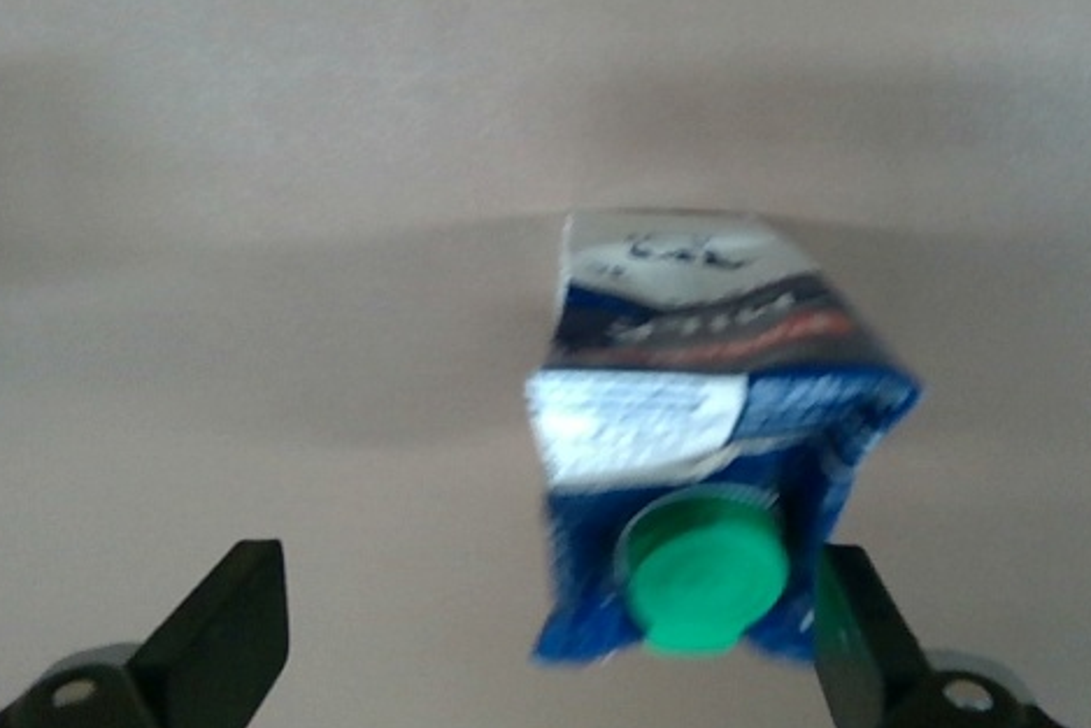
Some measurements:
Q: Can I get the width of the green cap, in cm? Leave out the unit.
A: 3.0
